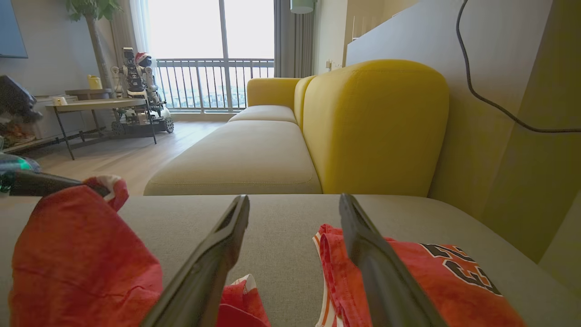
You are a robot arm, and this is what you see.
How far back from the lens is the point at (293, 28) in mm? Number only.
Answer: 3086
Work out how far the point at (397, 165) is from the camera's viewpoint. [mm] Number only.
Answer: 579
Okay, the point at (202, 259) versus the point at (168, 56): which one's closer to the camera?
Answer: point at (202, 259)
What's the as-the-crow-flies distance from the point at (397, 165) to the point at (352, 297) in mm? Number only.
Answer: 429
